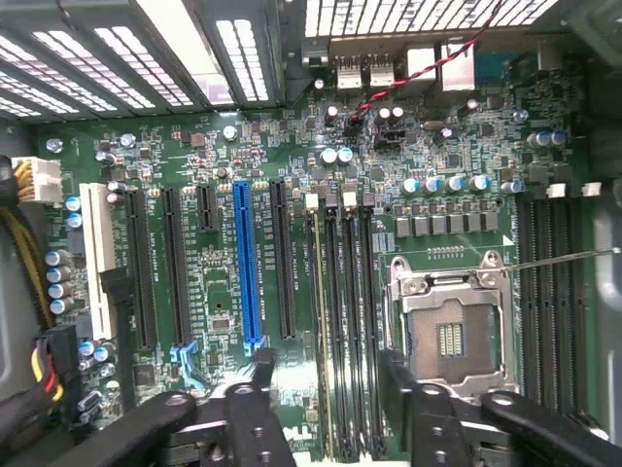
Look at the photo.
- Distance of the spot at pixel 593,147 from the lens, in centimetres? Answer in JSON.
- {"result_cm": 22.1}
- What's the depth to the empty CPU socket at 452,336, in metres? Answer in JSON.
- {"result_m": 0.226}
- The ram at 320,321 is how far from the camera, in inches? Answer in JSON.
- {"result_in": 8.8}
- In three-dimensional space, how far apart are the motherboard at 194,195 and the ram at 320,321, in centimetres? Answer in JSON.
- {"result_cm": 10.3}
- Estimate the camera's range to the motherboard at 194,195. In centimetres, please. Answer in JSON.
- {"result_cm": 22.1}
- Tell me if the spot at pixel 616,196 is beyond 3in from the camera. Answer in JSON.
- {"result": true}
